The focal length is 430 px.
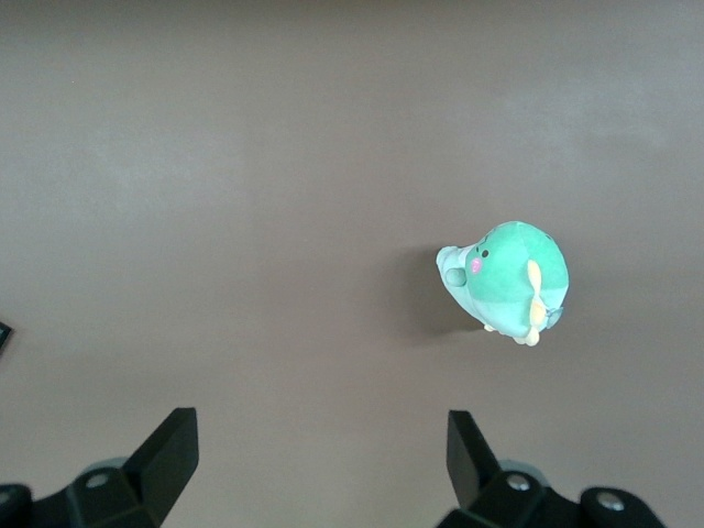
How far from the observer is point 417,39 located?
56.0 cm

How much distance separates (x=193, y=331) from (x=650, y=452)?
71.3 cm

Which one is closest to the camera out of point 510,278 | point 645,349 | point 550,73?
point 510,278

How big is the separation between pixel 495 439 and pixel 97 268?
632 mm

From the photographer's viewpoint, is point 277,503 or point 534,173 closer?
point 534,173

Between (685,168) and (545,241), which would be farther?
(685,168)

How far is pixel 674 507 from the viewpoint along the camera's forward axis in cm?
65.9

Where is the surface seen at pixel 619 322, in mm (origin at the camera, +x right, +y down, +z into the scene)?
(388, 84, 618)

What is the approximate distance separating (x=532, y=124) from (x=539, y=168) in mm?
60

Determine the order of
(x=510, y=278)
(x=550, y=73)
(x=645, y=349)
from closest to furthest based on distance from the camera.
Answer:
(x=510, y=278) < (x=550, y=73) < (x=645, y=349)

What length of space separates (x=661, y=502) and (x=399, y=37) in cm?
79.5

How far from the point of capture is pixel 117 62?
0.56 m

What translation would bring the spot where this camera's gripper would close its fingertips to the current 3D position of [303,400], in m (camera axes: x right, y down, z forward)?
(-0.065, 0.140, 0.464)

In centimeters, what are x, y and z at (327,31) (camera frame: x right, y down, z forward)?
(-3.6, -30.9, 55.7)

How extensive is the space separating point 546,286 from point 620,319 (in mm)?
281

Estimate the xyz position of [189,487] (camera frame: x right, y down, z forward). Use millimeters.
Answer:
(-252, 339, 644)

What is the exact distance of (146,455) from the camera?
0.12 m

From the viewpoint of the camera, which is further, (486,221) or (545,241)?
(486,221)

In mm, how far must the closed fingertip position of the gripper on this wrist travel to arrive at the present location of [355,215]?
446

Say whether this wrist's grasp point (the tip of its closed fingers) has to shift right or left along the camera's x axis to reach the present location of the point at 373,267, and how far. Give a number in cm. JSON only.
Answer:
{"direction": "right", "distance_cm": 3.7}

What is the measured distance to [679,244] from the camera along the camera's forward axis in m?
0.60

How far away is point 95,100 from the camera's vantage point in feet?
1.85

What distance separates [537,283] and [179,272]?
463 millimetres

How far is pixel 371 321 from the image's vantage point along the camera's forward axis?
61.2cm

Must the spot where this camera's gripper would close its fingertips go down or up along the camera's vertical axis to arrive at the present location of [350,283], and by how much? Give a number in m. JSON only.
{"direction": "up", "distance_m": 0.035}

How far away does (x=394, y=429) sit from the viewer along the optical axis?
636mm

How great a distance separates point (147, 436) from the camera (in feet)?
2.07
